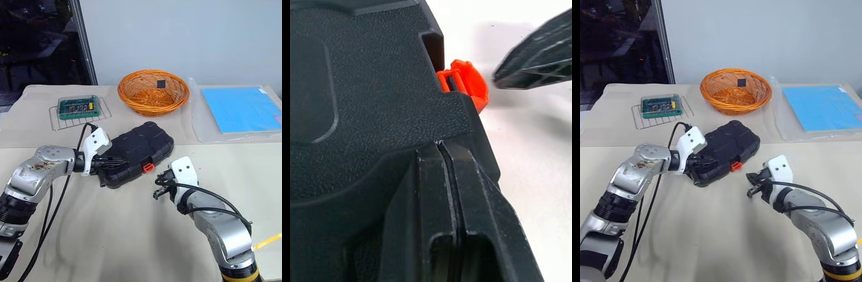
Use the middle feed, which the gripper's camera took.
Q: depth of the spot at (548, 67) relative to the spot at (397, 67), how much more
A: ~3.0 centimetres
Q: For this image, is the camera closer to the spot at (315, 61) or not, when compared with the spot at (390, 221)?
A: No
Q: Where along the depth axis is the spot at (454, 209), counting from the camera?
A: ~6.4 centimetres
